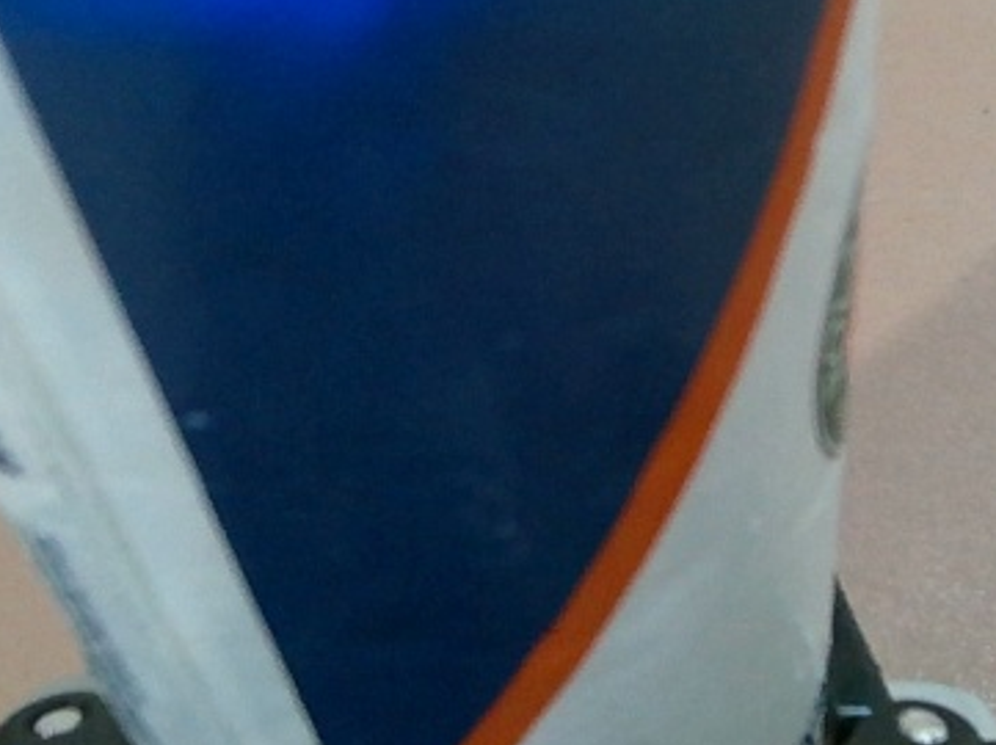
Prompt: Where does the can located at (296, 9) sit laterally compared with the fingertips? Answer in a sentence.
Response: With respect to the gripper tips, the lateral displacement of the can located at (296, 9) is 4 mm to the left.

